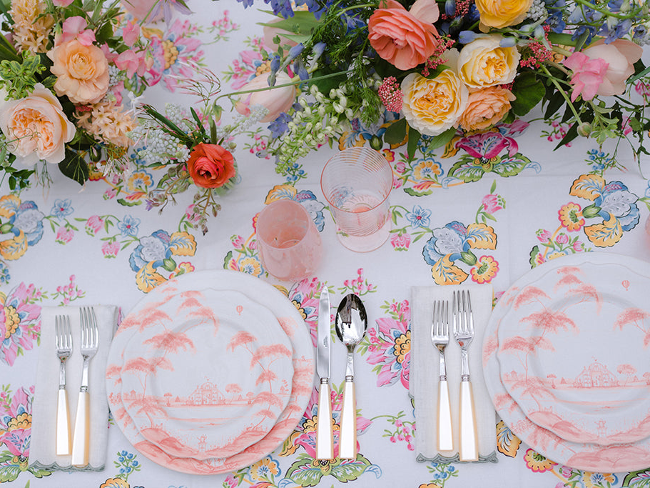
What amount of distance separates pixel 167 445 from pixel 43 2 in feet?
2.66

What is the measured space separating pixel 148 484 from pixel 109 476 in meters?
0.08

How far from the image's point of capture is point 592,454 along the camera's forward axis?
916 mm

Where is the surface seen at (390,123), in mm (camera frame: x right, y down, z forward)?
(130, -238, 1114)

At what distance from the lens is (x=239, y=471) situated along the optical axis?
99 centimetres

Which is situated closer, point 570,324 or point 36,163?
point 570,324

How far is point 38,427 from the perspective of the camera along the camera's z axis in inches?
40.1

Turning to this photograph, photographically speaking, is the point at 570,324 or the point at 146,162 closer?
the point at 570,324

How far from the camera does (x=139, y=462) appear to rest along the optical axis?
1005 millimetres

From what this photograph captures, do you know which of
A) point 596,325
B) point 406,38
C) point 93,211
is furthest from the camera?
point 93,211

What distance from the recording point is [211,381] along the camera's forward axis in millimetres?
1001

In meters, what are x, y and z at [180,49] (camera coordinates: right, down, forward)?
(-0.32, -0.44, 1.25)

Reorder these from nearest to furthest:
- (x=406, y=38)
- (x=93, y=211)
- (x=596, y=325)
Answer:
(x=406, y=38) → (x=596, y=325) → (x=93, y=211)

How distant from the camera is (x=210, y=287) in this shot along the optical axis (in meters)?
1.07

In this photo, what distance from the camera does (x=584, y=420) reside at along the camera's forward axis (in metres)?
0.92

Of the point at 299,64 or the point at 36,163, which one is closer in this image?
the point at 299,64

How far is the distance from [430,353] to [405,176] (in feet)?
1.15

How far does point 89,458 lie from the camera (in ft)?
3.29

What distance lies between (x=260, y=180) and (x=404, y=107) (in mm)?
341

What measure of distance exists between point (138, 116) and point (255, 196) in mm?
272

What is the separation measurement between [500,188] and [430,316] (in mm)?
292

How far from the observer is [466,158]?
43.9 inches

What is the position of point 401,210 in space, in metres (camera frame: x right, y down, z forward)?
(0.15, -0.07, 1.10)
